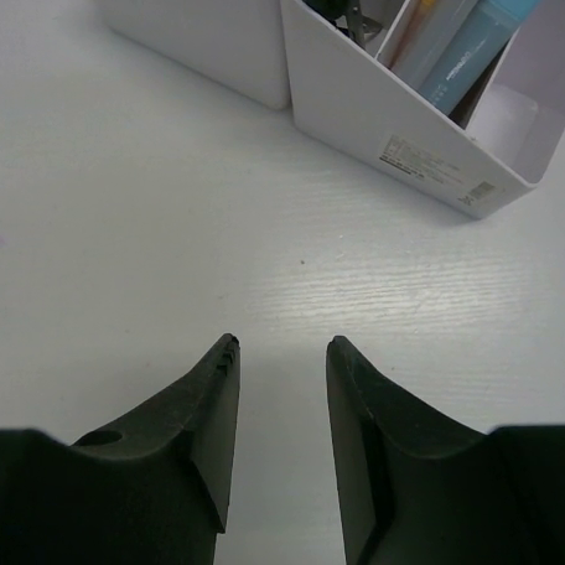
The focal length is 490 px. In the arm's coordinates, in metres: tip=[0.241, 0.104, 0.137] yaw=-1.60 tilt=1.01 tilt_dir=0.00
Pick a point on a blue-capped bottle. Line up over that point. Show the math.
Blue-capped bottle: pixel (509, 0)
Where the gripper would land: (296, 350)
Offset right in the image: about 0.100 m
Offset up in the image: about 0.151 m
Image right, in the arm's axes = (cos(yaw), sin(yaw)) = (cos(-1.60), sin(-1.60)) = (-0.029, -1.000)
Image up, in the arm's axes = (-sin(yaw), cos(yaw)) = (1.000, -0.029)
Move = offset right * image right + offset up * image up = 0.100 * (-0.029, -1.000) + 0.151 * (1.000, -0.029) = (0.148, -0.104) m
Target = tip + move = (0.241, 0.104) + (0.148, -0.104) = (0.389, 0.000) m
Distance to move = sqrt(0.148^2 + (-0.104)^2) = 0.181 m
Lined up before moving (within 0.02 m)? 0.181 >= 0.02, so no
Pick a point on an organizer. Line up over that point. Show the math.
Organizer: pixel (352, 105)
Where the gripper would land: (296, 350)
Offset right in the image: about 0.032 m
Offset up in the image: about 0.123 m
Image right, in the arm's axes = (cos(yaw), sin(yaw)) = (cos(-1.60), sin(-1.60)) = (-0.029, -1.000)
Image up, in the arm's axes = (-sin(yaw), cos(yaw)) = (1.000, -0.029)
Move = offset right * image right + offset up * image up = 0.032 * (-0.029, -1.000) + 0.123 * (1.000, -0.029) = (0.122, -0.036) m
Target = tip + move = (0.241, 0.104) + (0.122, -0.036) = (0.363, 0.068) m
Distance to move = sqrt(0.122^2 + (-0.036)^2) = 0.127 m
Lined up before moving (within 0.02 m)? 0.127 >= 0.02, so no
